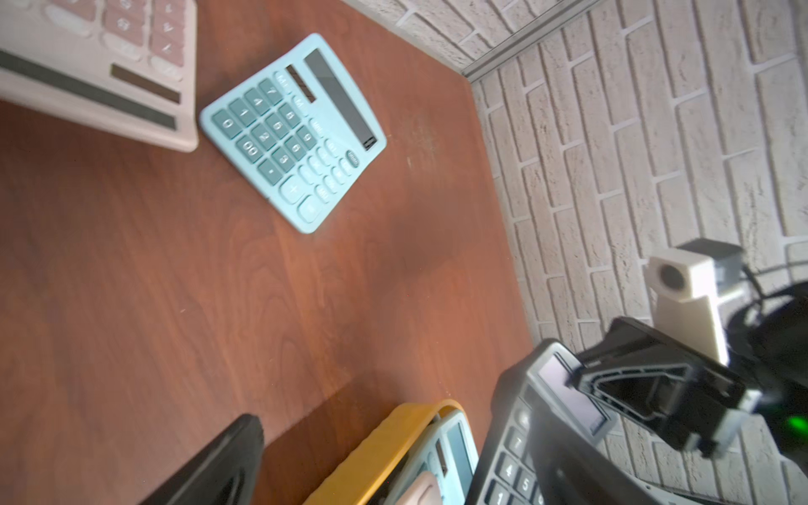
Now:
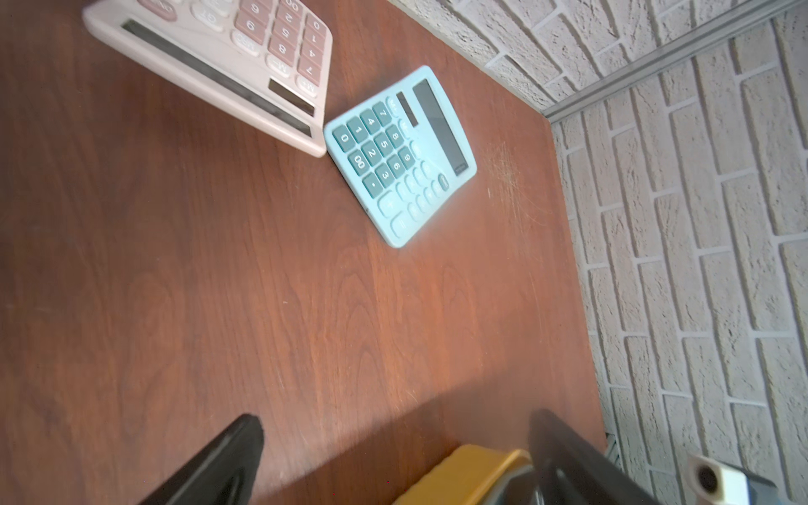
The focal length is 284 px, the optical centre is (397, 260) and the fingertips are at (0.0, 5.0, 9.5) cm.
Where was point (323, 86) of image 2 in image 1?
[189, 65]
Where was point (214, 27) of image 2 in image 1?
[17, 4]
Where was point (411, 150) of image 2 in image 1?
[311, 128]
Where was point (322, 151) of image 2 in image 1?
[192, 144]
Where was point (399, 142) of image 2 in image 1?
[296, 121]
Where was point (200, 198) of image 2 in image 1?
[47, 214]
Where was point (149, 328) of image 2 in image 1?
[6, 370]
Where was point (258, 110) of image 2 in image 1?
[94, 106]
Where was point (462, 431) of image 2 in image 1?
[399, 393]
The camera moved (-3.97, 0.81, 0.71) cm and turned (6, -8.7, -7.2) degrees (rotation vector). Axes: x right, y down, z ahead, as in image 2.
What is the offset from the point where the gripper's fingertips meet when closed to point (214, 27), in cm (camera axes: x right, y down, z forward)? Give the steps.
In image 1: (17, 4)
Lens distortion: small, but non-square pixels can throw off triangulation
Depth ~ 17.5 cm
Right of the camera ~ -11.3 cm
Down from the camera ~ -13.5 cm
From the fingertips = (right, down, depth) - fingertips = (-11.3, -13.5, 17.5) - (0.0, 5.0, 9.5) = (-11.3, -18.5, 8.0) cm
If I closed now, would that point be between the fingertips? no
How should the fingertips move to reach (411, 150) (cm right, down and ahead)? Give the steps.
In image 1: (311, 128)
Lens distortion: small
Without the rotation = (311, 128) rotated by (-6, 8.7, 7.2) degrees = (373, 159)
Parallax in x = 373 - 411 = -38 px
Pixels from centre = 373 - 397 = -24 px
Depth = (focal length * move right - pixels from centre * move ahead) / parallax = (284 * (-3.97) - (-24) * 0.71) / (-38) = (-1127.48 - (-17.04)) / (-38) = -1110.44 / (-38) = 29.2 cm
Right of the camera ~ 1.4 cm
Down from the camera ~ -10.6 cm
From the fingertips = (right, down, depth) - fingertips = (1.4, -10.6, 29.2) - (0.0, 5.0, 9.5) = (1.4, -15.6, 19.7) cm
If I closed now, would that point be between the fingertips? no
